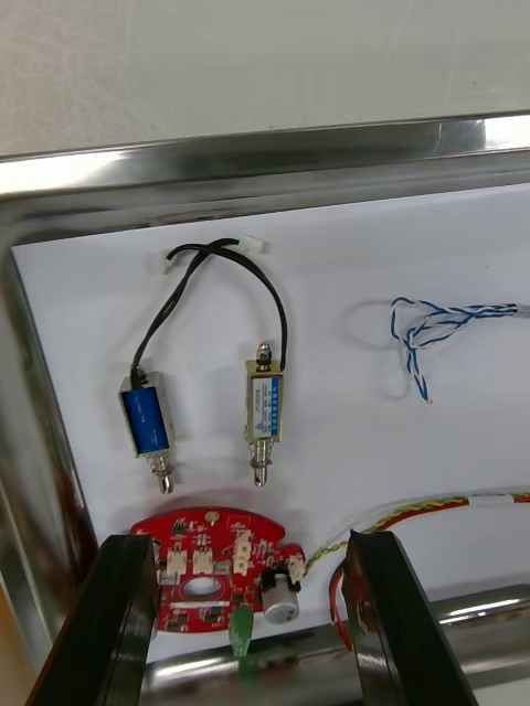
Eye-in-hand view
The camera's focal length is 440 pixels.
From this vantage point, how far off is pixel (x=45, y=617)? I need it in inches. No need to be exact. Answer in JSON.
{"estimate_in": 7}
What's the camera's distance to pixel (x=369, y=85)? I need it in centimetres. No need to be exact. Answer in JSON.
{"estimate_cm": 16}
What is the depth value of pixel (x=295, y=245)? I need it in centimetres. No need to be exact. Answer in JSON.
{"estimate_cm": 17}
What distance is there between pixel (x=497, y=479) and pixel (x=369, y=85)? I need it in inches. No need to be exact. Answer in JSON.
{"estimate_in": 7}
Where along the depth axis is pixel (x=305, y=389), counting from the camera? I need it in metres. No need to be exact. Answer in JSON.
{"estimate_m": 0.18}
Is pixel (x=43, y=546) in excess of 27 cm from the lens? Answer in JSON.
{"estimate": false}
